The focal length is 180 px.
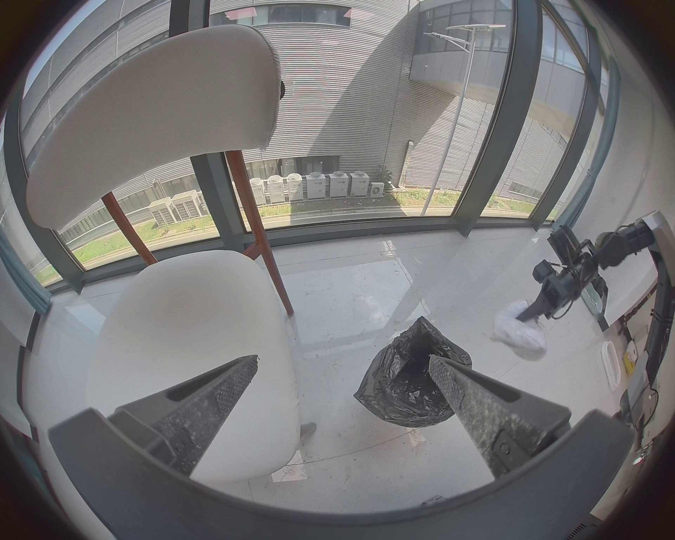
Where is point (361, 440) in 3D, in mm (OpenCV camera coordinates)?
(74, 518, 443)

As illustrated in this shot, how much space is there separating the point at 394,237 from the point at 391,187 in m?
0.29

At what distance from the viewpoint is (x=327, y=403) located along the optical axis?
20.00 inches

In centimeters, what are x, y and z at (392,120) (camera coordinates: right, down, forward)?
(24.1, -67.3, 64.5)

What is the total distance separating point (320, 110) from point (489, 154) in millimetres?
995

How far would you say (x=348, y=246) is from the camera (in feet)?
3.18

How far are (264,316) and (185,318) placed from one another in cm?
12.6

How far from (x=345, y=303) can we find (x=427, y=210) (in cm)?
87.3

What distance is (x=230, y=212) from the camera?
0.66 metres

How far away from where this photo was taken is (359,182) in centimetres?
87.4

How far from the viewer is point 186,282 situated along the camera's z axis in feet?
0.84

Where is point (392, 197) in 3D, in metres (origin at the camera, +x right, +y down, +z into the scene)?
(0.316, -0.438, 0.986)

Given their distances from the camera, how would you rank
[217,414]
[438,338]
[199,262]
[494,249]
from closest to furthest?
[217,414] < [199,262] < [438,338] < [494,249]

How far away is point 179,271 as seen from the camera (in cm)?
26.7

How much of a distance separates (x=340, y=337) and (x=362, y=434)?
1.110 ft

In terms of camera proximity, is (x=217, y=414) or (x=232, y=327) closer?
(x=217, y=414)

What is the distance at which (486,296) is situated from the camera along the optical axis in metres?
0.83

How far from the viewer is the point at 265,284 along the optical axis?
29.0 cm

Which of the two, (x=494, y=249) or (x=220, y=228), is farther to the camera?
(x=494, y=249)

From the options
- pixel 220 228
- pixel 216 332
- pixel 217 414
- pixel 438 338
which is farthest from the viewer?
pixel 220 228

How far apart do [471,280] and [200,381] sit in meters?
1.17

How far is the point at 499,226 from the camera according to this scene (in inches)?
53.28

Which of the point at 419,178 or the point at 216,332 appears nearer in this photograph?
the point at 216,332
